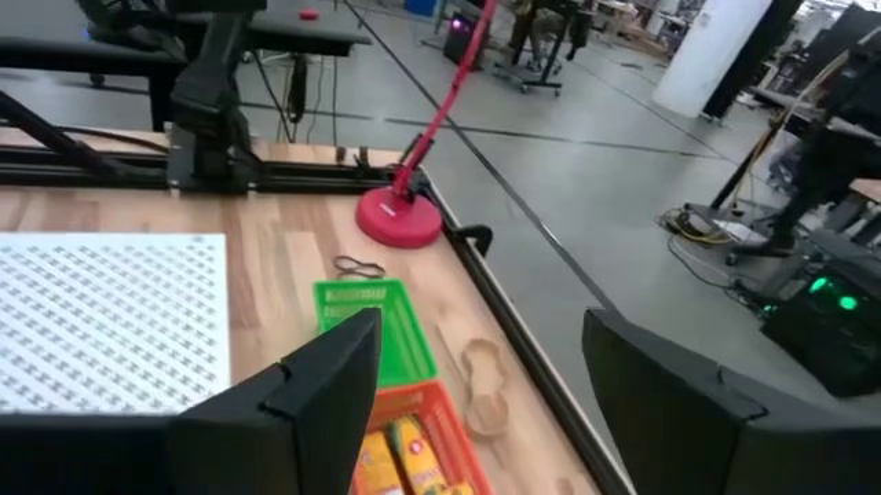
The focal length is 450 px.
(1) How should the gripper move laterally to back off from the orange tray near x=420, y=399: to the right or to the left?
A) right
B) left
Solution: A
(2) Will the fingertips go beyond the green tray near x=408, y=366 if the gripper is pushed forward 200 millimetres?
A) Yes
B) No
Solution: B
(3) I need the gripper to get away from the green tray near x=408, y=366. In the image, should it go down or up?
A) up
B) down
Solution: A
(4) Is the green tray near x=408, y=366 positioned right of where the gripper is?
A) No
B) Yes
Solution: A
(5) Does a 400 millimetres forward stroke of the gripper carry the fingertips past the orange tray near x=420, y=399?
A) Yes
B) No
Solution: A
